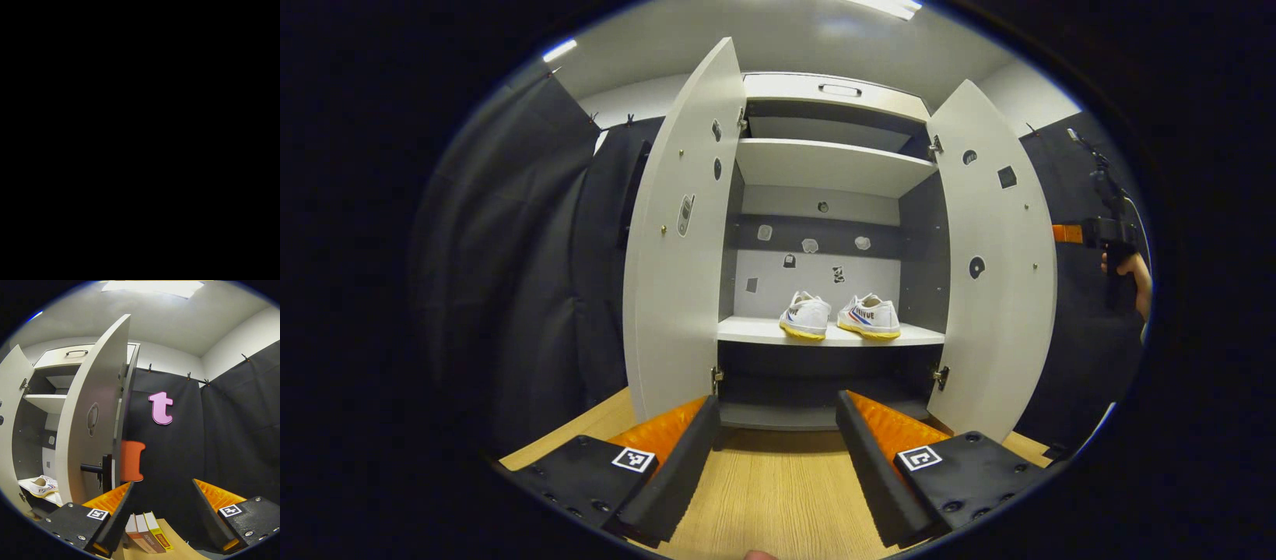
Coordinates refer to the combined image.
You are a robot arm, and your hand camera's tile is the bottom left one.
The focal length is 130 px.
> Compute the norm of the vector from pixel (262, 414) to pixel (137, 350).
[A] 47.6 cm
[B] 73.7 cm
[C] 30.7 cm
[B]
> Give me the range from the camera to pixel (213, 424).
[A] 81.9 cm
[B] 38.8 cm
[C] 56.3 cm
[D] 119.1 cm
[A]
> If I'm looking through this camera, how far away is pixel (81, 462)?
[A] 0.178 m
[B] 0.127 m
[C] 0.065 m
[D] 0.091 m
[B]
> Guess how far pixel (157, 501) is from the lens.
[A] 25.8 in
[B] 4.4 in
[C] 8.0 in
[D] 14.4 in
[A]
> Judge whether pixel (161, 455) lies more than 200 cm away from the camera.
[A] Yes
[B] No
[B]
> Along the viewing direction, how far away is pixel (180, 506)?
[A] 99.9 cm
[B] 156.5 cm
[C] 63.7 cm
[C]
